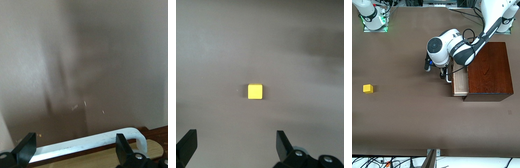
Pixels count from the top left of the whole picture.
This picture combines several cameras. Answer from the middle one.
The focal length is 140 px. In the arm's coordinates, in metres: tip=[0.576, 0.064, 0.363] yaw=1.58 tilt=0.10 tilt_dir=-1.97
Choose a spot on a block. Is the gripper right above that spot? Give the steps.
Block: at (254, 91)
Where the gripper would land: (251, 94)
Gap right in the picture ≈ 0.013 m
Gap up in the picture ≈ 0.008 m
Picture right, in the arm's axes = (cos(yaw), sin(yaw)) = (cos(1.58), sin(1.58)) = (-0.009, 1.000)
Picture up, in the arm's axes = (-sin(yaw), cos(yaw)) = (-1.000, -0.009)
Move = gap right · picture right + gap up · picture up = 0.013 · (-0.009, 1.000) + 0.008 · (-1.000, -0.009) = (-0.008, 0.013) m
New position = tip + move = (0.576, 0.064) + (-0.008, 0.013) = (0.568, 0.077) m
Distance to move = √((-0.008)² + 0.013²) = 0.015 m
Lined up (within 0.02 m)? 0.015 < 0.02, so yes
